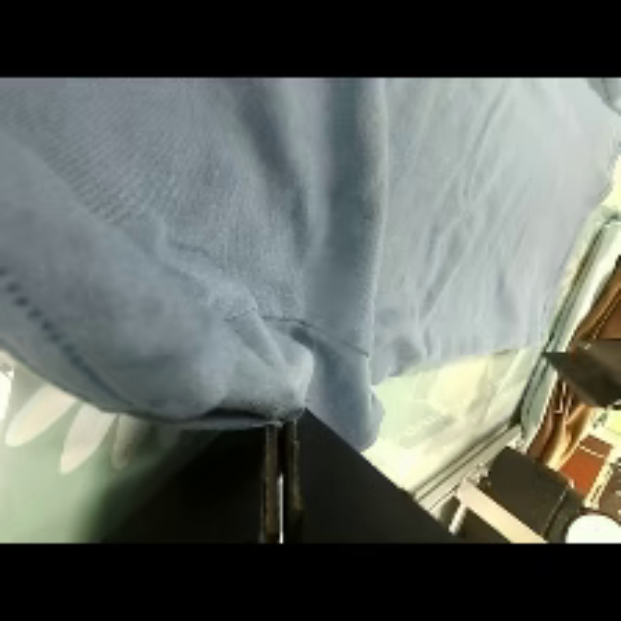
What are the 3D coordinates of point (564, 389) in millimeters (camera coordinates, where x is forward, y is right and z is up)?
(772, 319, -79)

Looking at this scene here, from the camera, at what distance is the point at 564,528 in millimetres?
626

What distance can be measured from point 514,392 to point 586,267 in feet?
0.493

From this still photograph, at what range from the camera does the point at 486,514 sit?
624 millimetres

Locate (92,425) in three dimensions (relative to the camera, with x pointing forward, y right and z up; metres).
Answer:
(0.182, -0.054, -0.029)

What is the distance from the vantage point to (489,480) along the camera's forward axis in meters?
0.661

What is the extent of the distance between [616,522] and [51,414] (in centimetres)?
61.9

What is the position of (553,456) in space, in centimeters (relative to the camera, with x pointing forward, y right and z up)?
(79.0, 31.3, -16.0)

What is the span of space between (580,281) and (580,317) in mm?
51

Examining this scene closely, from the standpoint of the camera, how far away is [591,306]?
2.426ft

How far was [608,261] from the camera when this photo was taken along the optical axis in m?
0.704

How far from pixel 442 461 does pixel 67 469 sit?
43.1 centimetres

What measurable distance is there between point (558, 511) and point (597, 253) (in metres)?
0.265

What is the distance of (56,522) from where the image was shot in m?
0.190

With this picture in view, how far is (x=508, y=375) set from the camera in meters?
0.638

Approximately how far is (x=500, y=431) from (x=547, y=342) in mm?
112

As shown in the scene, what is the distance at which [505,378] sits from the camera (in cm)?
62.8

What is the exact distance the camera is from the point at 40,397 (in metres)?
0.163
